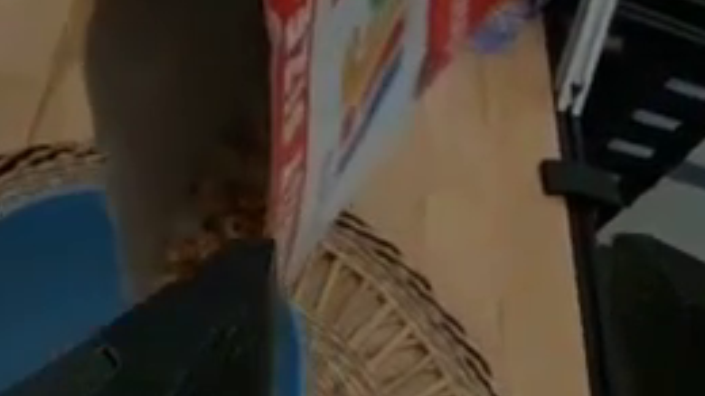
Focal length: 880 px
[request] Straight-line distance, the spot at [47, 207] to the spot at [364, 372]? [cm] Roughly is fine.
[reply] roughly 18 centimetres
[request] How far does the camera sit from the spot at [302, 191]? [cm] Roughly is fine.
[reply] roughly 27 centimetres
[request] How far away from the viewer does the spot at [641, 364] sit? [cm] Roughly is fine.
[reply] roughly 10 centimetres
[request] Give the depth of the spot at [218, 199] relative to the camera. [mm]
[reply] roughly 265 millimetres
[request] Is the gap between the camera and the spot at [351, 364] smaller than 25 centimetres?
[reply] no
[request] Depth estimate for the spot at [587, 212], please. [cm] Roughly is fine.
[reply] roughly 60 centimetres
